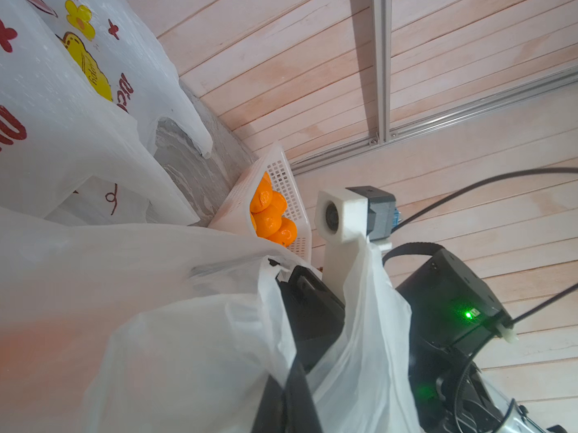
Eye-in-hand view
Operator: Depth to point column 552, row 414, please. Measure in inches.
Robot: 25 inches.
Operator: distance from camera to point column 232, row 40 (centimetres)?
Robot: 50 centimetres.
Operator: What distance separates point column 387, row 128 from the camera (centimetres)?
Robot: 81 centimetres.
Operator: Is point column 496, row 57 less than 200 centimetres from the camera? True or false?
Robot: True.
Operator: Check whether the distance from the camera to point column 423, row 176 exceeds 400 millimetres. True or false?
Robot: True.
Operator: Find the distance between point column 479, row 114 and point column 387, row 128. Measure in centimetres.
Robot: 27 centimetres.
